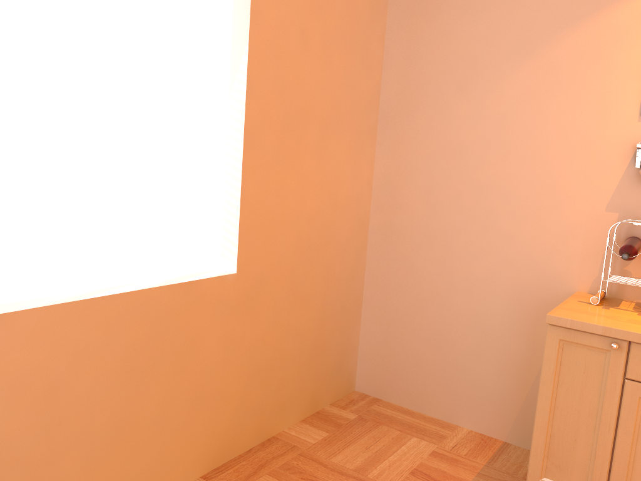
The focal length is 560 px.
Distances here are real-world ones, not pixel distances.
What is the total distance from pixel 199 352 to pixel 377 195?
149cm

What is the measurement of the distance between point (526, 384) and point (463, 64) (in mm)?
1716

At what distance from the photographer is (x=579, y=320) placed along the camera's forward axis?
7.06 feet

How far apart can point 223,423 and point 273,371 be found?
378 millimetres

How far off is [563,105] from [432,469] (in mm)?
1864

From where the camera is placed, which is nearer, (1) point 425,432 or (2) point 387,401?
(1) point 425,432

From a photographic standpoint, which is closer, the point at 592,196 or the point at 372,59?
the point at 592,196

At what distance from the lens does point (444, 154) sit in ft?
10.0

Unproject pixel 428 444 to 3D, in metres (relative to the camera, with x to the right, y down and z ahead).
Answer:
(0.56, 1.06, 2.89)

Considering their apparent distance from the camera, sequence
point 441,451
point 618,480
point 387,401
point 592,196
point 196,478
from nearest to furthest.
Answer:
point 618,480
point 196,478
point 592,196
point 441,451
point 387,401

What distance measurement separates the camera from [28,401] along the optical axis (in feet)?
5.75

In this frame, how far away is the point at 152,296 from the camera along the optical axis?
210cm

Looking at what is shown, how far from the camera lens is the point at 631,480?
211 centimetres

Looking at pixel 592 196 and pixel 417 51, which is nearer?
pixel 592 196

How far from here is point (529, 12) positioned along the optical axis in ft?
9.04

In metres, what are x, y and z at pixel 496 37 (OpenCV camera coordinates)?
(0.91, -1.04, 2.85)

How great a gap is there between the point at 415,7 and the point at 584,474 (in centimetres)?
245

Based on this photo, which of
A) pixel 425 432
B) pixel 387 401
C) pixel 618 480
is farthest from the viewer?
pixel 387 401

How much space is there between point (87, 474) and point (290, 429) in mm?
1191

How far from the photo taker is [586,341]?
216cm

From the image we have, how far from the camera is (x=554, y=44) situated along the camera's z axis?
270 cm

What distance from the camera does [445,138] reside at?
3052 millimetres

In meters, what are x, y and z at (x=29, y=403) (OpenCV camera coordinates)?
(-0.92, 0.52, 1.76)
